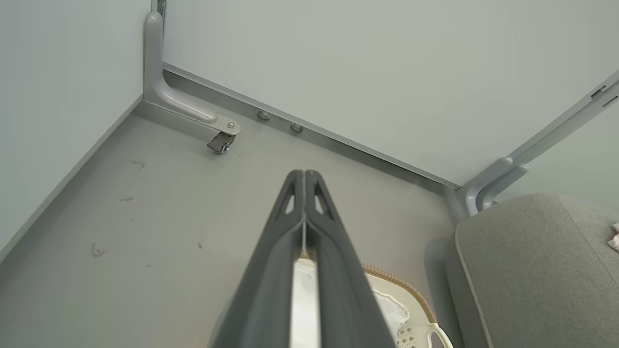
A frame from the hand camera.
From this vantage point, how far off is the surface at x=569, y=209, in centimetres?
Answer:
approximately 49.7 cm
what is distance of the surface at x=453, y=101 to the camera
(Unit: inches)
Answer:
approximately 26.0 in
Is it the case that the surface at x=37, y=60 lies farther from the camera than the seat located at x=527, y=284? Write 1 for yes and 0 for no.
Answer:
0
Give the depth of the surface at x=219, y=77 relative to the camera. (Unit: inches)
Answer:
approximately 25.4 in
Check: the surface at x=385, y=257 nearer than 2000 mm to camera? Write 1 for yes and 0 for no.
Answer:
1
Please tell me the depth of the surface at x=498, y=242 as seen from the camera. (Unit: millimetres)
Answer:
approximately 548 mm
